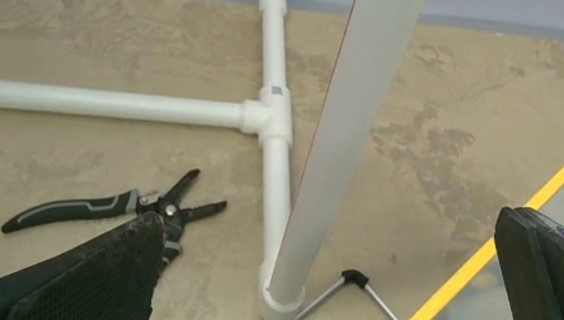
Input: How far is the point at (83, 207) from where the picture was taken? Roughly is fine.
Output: About 50 centimeters.
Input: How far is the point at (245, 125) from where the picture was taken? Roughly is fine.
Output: About 56 centimeters.
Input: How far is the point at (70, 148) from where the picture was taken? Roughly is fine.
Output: About 54 centimeters.
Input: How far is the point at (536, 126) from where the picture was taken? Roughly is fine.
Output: About 65 centimeters.
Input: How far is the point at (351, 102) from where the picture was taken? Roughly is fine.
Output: About 25 centimeters.
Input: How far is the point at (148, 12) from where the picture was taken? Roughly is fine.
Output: About 65 centimeters.
